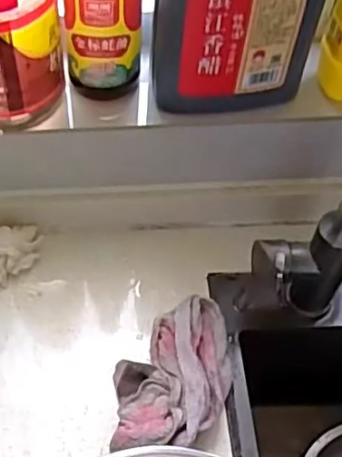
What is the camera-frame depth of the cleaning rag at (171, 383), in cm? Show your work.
Opposite edges: (192, 296), (192, 447)
Actual span across the line of sight ≈ 14.3 cm
Span in the image = 447 - 296 = 151 px
Focal length ≈ 600 px
Depth = focal length × actual span / span in the image = 600 × 14.3 / 151 = 56.8 cm
